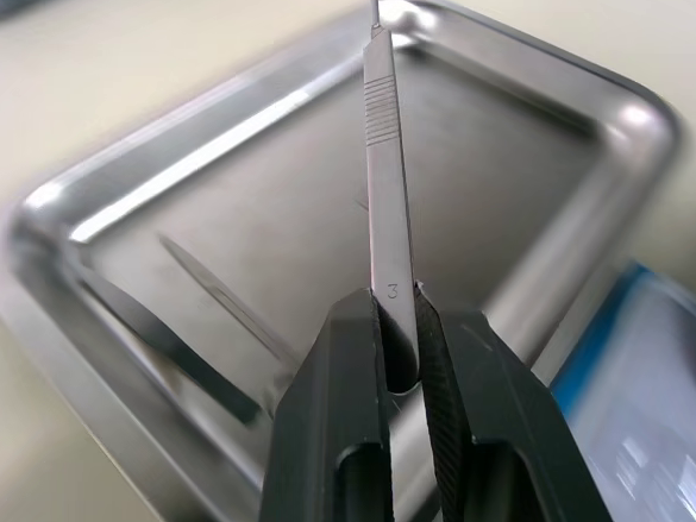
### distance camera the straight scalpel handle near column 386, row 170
4.6 in

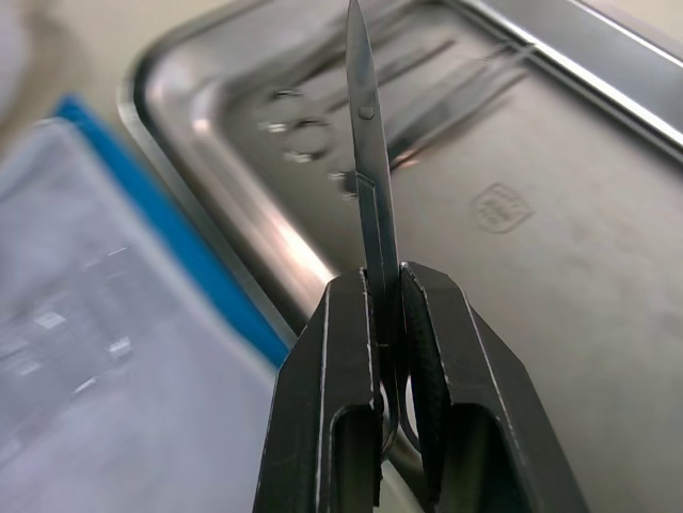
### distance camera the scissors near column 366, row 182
3.9 in

